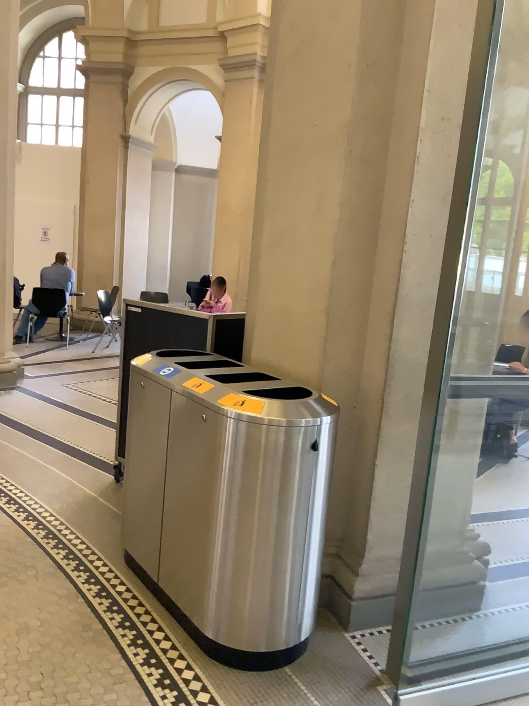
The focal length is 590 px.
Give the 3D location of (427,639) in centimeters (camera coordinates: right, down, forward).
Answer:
(68, 121, 245)

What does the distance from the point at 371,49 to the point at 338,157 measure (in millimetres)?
425

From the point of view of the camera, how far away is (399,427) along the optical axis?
97.5 inches

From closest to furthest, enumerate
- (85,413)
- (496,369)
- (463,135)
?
1. (463,135)
2. (496,369)
3. (85,413)

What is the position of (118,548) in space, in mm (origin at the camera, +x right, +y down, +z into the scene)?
(-736, 989, 2930)

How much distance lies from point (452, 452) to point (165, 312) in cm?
177

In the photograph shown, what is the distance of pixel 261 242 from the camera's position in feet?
9.31

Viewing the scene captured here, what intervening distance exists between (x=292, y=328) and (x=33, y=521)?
1.77 metres

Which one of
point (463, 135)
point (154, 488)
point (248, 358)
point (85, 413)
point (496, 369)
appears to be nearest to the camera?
point (463, 135)

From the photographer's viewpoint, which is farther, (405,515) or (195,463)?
(405,515)

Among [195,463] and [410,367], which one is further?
[410,367]

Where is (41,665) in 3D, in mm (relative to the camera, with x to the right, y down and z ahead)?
(-814, 1138, 2127)

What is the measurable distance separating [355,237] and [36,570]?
2090 millimetres

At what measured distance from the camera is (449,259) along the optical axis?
193 cm

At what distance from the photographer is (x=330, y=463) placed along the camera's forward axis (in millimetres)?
2664

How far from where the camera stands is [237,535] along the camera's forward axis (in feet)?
6.89

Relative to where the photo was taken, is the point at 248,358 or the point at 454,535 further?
the point at 248,358

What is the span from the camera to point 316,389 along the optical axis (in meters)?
2.57

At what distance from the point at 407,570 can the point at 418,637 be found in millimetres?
561

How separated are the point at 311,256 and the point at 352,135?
0.53 meters

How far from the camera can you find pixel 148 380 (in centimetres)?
251

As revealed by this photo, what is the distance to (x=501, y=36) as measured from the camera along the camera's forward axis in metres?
2.25

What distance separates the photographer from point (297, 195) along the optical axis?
104 inches
